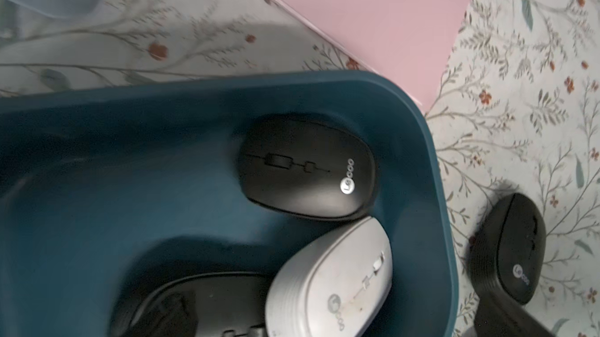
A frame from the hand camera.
Question: Is the black mouse at pixel [306, 166] left or right of the gripper, and by how much?
Answer: 1.5 centimetres to the left.

Question: fingertips to the teal storage box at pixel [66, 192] under 20 centimetres? Return a boolean.
Answer: True

Question: How far is the black mouse at pixel [306, 166] in front of your fingers, counting only the direction they point?
Answer: About 9.4 centimetres.

